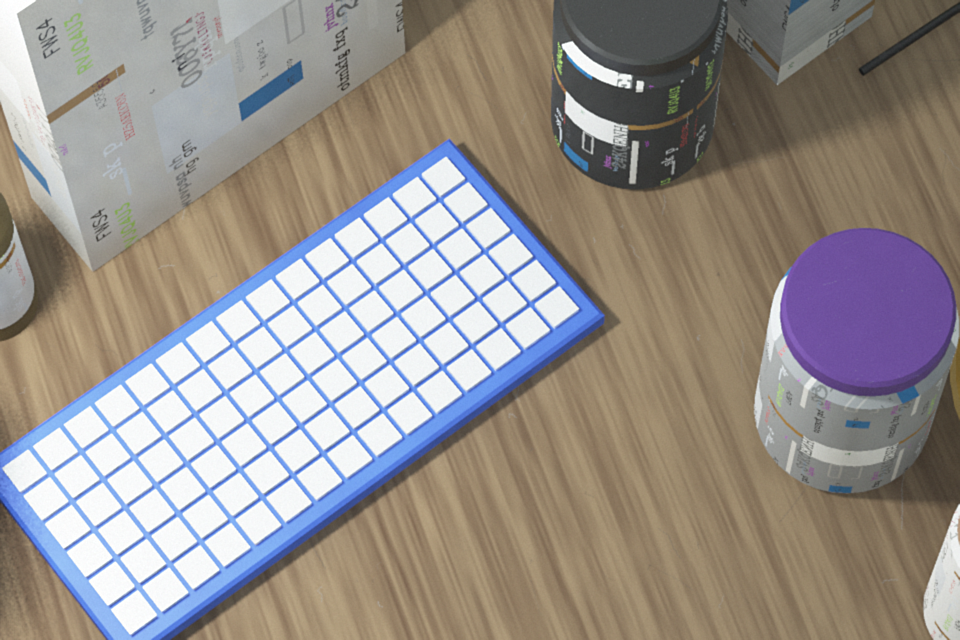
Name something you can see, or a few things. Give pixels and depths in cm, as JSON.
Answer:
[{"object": "keyboard", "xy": [291, 399], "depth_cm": 157.5}]

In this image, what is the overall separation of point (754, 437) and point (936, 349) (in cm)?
15.7

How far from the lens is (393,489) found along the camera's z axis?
1.573 meters

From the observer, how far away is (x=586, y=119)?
158.0 cm

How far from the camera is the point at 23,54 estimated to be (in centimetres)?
141.7

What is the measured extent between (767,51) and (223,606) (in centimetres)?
41.1

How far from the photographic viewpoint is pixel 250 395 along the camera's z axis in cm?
157.6

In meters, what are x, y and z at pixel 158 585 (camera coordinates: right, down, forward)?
(-0.159, 0.131, 1.536)

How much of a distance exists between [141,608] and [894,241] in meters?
0.409

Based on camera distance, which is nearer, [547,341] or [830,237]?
[830,237]

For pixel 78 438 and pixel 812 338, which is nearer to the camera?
pixel 812 338

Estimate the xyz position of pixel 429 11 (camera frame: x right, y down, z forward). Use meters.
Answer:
(-0.027, -0.167, 1.685)

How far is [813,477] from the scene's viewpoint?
1.553 meters

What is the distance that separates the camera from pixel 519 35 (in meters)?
1.678

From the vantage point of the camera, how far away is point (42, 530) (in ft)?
5.090

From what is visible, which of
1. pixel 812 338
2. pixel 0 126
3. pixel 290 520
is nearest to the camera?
pixel 812 338

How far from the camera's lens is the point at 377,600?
5.083ft

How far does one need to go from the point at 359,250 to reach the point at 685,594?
0.246 metres
